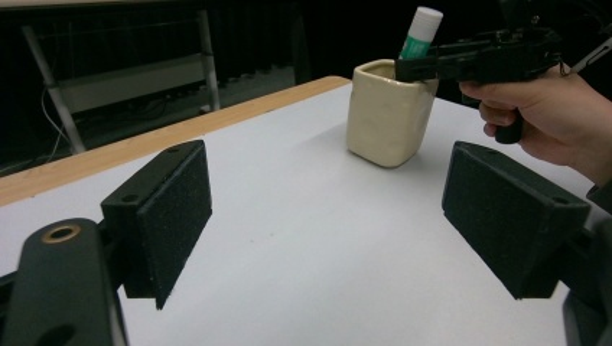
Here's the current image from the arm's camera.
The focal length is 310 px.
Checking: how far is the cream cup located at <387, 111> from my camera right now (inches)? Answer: roughly 13.4 in
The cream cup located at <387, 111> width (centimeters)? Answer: roughly 9.3 cm
